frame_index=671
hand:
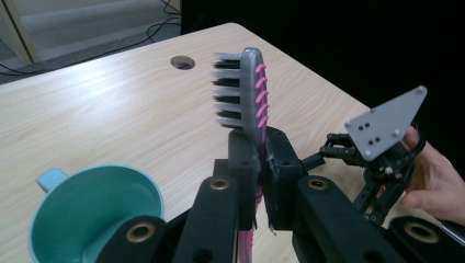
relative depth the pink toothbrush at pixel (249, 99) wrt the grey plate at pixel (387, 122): -161 millimetres.
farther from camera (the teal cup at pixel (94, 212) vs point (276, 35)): Point (276, 35).
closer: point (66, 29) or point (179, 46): Point (179, 46).
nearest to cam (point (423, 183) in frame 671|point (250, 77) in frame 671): Point (250, 77) in frame 671.
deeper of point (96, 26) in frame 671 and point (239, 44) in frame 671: Point (96, 26) in frame 671.
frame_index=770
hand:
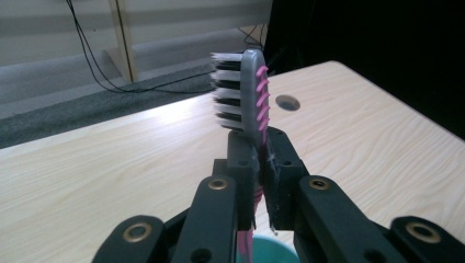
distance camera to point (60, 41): 1087 millimetres.
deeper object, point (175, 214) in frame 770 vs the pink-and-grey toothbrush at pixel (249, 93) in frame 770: Point (175, 214) in frame 770.
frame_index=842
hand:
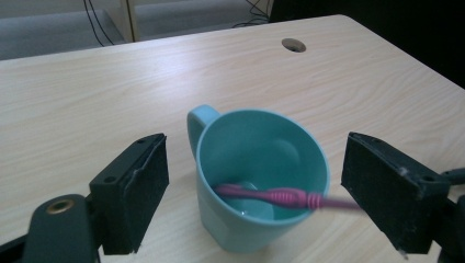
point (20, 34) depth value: 1316 millimetres.
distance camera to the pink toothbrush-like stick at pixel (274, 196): 162 millimetres.
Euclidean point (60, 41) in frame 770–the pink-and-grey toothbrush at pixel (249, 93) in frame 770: 1342 millimetres.
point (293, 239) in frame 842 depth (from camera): 224 millimetres.
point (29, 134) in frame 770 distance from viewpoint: 1093 millimetres.
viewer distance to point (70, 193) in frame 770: 282 millimetres.
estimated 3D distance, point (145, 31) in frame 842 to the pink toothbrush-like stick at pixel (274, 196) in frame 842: 1635 millimetres.
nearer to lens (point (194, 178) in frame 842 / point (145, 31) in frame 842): Point (194, 178) in frame 842.
